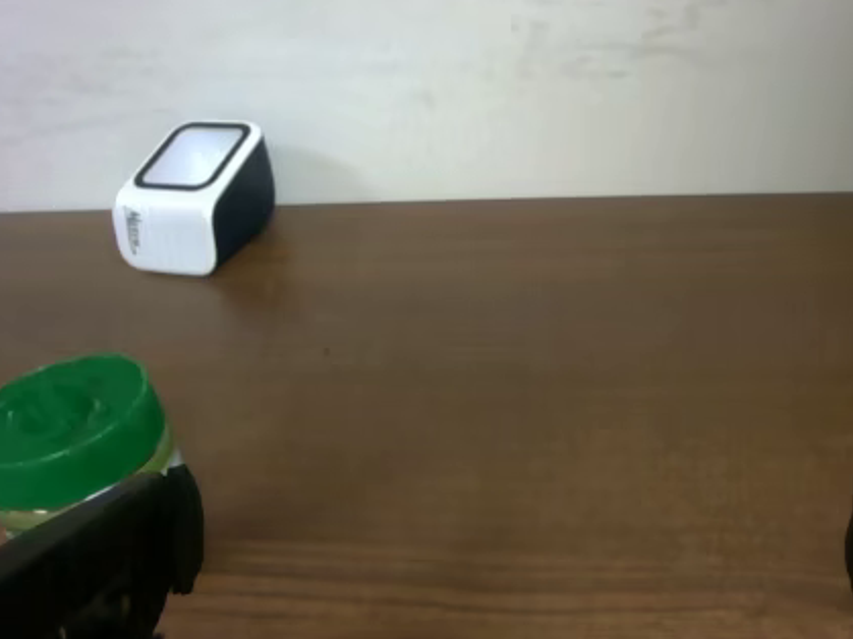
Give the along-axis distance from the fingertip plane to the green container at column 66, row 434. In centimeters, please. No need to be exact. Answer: 12 centimeters
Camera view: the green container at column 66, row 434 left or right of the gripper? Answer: left
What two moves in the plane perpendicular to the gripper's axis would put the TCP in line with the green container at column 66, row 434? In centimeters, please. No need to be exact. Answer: 16 centimeters left, 8 centimeters down
